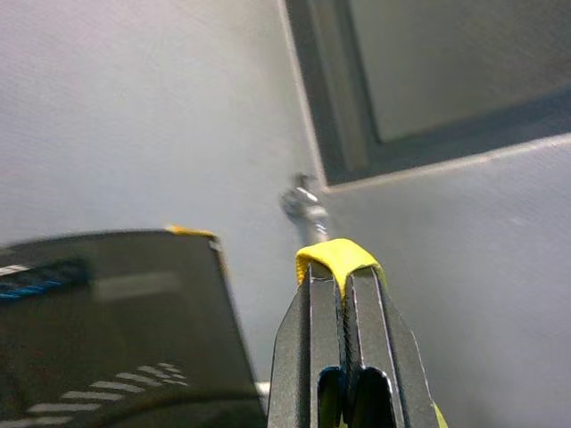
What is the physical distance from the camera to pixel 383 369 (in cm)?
6.7

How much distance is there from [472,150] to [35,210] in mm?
593

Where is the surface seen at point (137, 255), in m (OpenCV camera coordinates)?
(-0.157, 0.044, 0.377)

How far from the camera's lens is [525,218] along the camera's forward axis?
50.5cm

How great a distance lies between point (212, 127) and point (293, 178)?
187 mm

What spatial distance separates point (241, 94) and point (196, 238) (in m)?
0.33

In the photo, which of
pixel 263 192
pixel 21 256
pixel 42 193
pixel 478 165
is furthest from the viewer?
pixel 263 192

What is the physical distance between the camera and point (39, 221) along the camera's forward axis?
42.8cm

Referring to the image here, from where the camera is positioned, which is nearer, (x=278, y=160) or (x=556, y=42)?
(x=556, y=42)

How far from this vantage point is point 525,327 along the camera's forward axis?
529mm

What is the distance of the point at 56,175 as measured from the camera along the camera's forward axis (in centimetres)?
44.6

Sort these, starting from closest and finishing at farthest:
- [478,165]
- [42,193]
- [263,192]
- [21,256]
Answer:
1. [21,256]
2. [42,193]
3. [478,165]
4. [263,192]

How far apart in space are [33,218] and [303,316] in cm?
46.0

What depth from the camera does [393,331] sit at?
0.07 meters

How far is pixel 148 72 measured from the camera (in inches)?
21.14

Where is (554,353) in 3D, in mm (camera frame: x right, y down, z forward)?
(377, 199, 509)

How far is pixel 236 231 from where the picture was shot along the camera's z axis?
0.62 meters

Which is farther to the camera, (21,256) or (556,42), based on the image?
(556,42)

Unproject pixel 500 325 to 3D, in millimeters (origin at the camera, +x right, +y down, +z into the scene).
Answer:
(325, 172, 551)

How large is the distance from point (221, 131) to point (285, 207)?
7.00 inches

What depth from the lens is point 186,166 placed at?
562mm

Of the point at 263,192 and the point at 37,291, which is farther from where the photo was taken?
the point at 263,192

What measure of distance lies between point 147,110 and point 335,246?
0.51 metres
